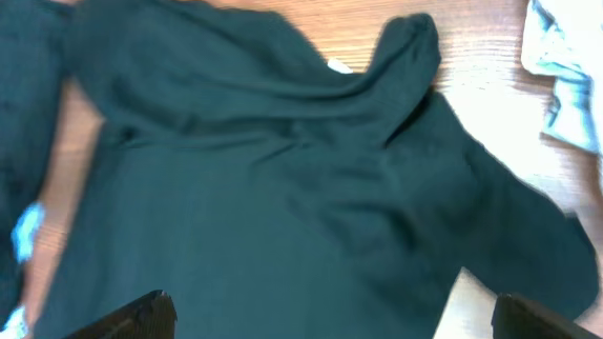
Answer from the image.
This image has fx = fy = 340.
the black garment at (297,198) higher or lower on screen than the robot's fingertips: higher
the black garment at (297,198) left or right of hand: left
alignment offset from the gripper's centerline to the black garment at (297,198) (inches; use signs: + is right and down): [-1.4, 3.0]
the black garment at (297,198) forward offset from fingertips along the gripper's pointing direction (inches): 8.7
